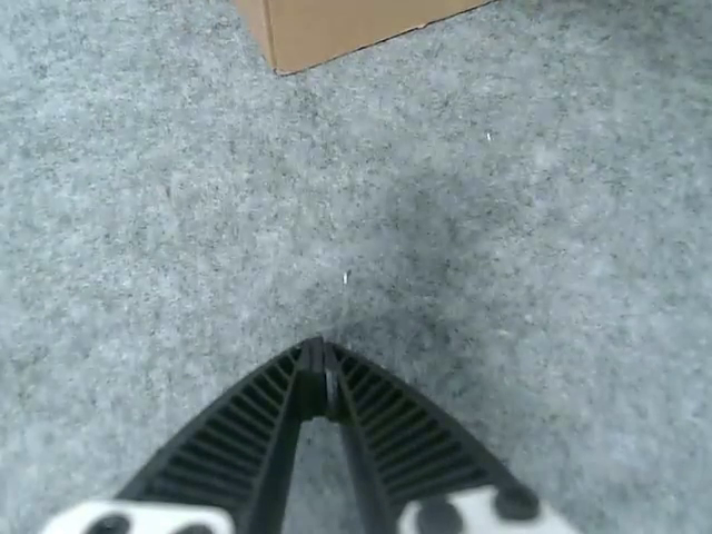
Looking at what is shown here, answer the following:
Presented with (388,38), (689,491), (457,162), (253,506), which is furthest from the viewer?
(388,38)

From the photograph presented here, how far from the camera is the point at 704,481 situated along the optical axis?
0.511 feet

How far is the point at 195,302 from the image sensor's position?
168 millimetres

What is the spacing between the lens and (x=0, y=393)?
15.4cm

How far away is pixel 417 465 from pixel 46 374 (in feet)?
0.420

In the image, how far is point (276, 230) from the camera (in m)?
0.179

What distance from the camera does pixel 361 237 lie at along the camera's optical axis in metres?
0.179

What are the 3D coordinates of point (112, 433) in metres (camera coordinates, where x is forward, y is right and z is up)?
(0.152, -0.073, -0.050)

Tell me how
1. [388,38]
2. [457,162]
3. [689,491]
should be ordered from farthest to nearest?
[388,38], [457,162], [689,491]

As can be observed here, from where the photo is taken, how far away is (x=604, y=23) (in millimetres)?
224

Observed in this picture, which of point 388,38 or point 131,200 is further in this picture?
point 388,38

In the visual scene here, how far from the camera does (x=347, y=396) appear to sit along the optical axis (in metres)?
0.106

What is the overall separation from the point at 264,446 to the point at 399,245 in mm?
101

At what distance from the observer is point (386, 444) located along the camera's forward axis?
0.092 meters

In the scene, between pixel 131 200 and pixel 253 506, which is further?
pixel 131 200

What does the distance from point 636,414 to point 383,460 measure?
0.374 ft

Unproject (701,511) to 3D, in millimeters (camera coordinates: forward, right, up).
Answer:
(153, 106, -75)

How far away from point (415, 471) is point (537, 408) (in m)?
0.091

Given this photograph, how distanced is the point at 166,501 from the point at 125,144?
0.150 metres

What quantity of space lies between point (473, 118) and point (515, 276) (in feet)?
0.222

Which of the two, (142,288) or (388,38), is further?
(388,38)

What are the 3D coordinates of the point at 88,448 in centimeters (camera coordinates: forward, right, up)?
(15.0, -7.9, -5.4)

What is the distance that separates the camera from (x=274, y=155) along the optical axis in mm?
190
